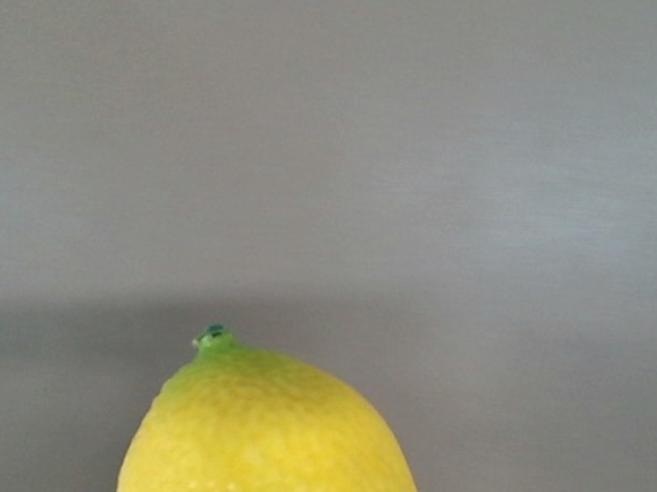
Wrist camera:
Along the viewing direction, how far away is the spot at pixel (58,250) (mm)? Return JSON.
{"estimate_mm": 303}
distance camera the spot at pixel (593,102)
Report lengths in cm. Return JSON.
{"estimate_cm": 28.4}
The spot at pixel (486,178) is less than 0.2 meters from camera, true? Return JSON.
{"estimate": false}
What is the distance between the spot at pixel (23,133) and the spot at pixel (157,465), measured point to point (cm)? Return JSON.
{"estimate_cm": 23.0}
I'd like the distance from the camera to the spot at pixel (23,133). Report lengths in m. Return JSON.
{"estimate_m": 0.304}
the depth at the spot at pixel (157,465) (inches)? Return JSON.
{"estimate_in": 5.0}
